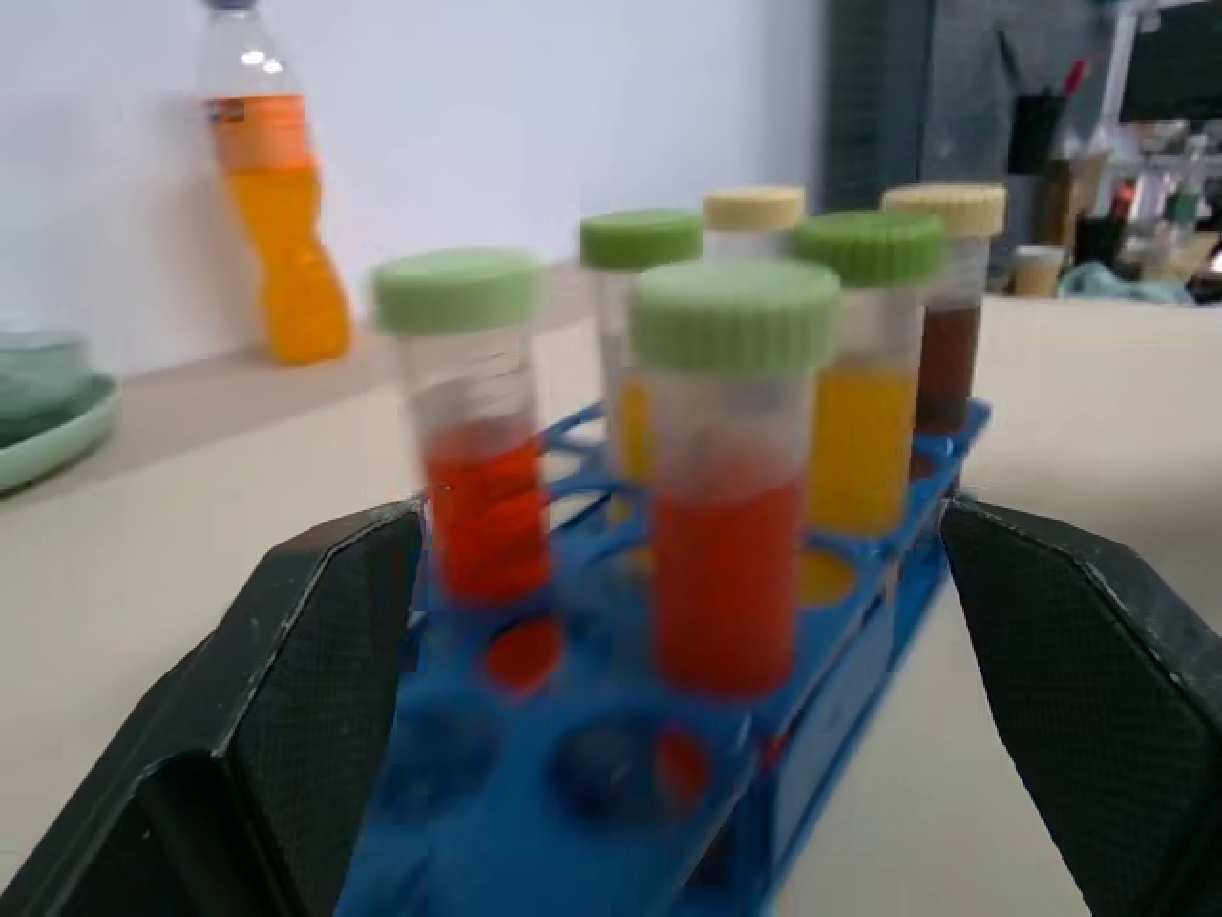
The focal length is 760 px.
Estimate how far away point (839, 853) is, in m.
0.16
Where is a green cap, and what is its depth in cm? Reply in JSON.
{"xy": [753, 314], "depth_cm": 11.5}
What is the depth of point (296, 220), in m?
0.51
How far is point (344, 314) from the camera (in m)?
0.56
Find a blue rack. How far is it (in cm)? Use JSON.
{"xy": [510, 807], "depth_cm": 12.1}
